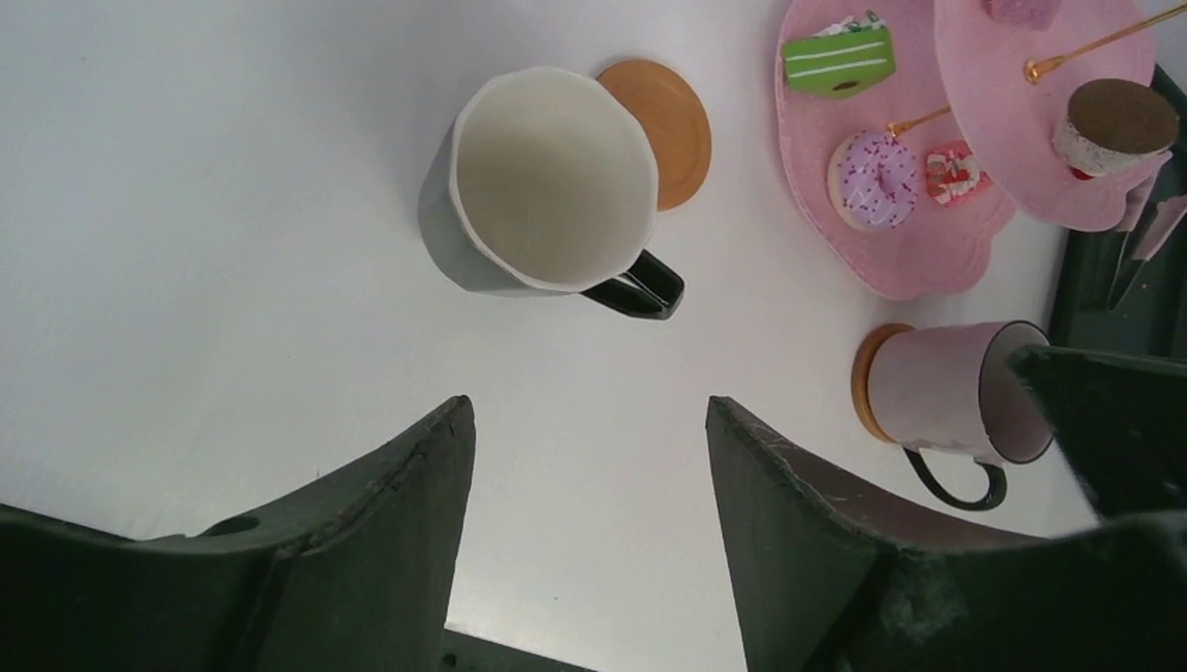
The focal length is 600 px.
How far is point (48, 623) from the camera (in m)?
0.04
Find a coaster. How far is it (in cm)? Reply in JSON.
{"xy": [652, 91], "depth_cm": 36.1}
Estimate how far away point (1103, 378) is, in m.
0.21
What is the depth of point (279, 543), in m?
0.06
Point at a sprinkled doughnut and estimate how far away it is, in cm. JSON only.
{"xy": [875, 185], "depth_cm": 39.7}
